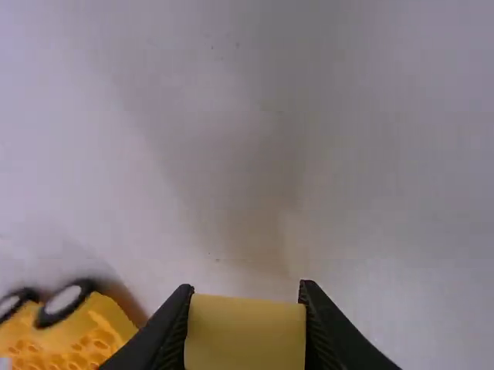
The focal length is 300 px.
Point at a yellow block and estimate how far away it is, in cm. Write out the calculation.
Position in the image: (245, 335)
Edges: (188, 331), (305, 334)
Span in the image = √((305 − 188)² + (334 − 331)²) = 117 px
True span ≈ 3.1 cm
Distance from the camera = focal length × true span ÷ span in the image = 300 × 3.1 ÷ 117 = 7.9 cm
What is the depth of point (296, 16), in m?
0.079
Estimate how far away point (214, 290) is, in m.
0.140
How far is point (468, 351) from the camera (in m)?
0.128
